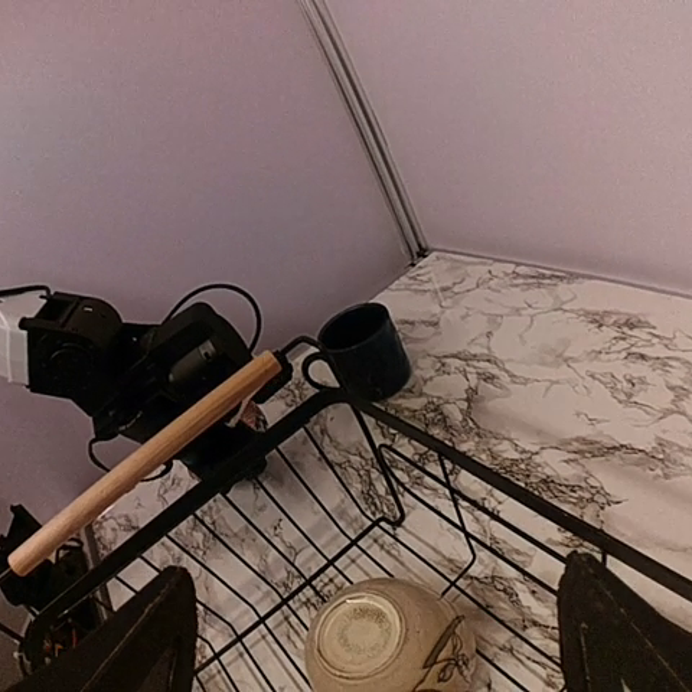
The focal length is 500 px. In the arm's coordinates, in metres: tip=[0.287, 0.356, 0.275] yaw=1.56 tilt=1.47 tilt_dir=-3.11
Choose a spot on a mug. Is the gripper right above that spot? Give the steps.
Mug: pixel (362, 352)
Where the gripper would land: below the picture
Error right in the picture ≈ -0.080 m
Error up in the picture ≈ 0.399 m
Picture right, in the arm's axes = (cos(yaw), sin(yaw)) = (cos(1.56), sin(1.56)) = (0.011, 1.000)
Picture up, in the arm's axes = (-sin(yaw), cos(yaw)) = (-1.000, 0.011)
Move = error right × picture right + error up × picture up = -0.080 × (0.011, 1.000) + 0.399 × (-1.000, 0.011) = (-0.400, -0.076) m
New position = tip + move = (0.287, 0.356) + (-0.400, -0.076) = (-0.113, 0.280) m
Length of the move = √((-0.400)² + (-0.076)²) = 0.407 m
Lined up (within 0.02 m)? 0.407 ≥ 0.02, so no
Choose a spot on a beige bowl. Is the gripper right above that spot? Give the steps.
Beige bowl: pixel (385, 637)
Where the gripper would land: below the picture
Error right in the picture ≈ -0.062 m
Error up in the picture ≈ 0.074 m
Picture right, in the arm's axes = (cos(yaw), sin(yaw)) = (cos(1.56), sin(1.56)) = (0.011, 1.000)
Picture up, in the arm's axes = (-sin(yaw), cos(yaw)) = (-1.000, 0.011)
Move = error right × picture right + error up × picture up = -0.062 × (0.011, 1.000) + 0.074 × (-1.000, 0.011) = (-0.075, -0.061) m
New position = tip + move = (0.287, 0.356) + (-0.075, -0.061) = (0.212, 0.295) m
Length of the move = √((-0.075)² + (-0.061)²) = 0.097 m
Lined up (within 0.02 m)? 0.097 ≥ 0.02, so no
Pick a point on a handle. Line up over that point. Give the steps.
Handle: pixel (254, 375)
Where the gripper would land: below the picture
Error right in the picture ≈ -0.112 m
Error up in the picture ≈ 0.224 m
Picture right, in the arm's axes = (cos(yaw), sin(yaw)) = (cos(1.56), sin(1.56)) = (0.011, 1.000)
Picture up, in the arm's axes = (-sin(yaw), cos(yaw)) = (-1.000, 0.011)
Move = error right × picture right + error up × picture up = -0.112 × (0.011, 1.000) + 0.224 × (-1.000, 0.011) = (-0.225, -0.110) m
New position = tip + move = (0.287, 0.356) + (-0.225, -0.110) = (0.062, 0.246) m
Length of the move = √((-0.225)² + (-0.110)²) = 0.250 m
Lined up already (within 0.02 m)? 0.250 ≥ 0.02, so no
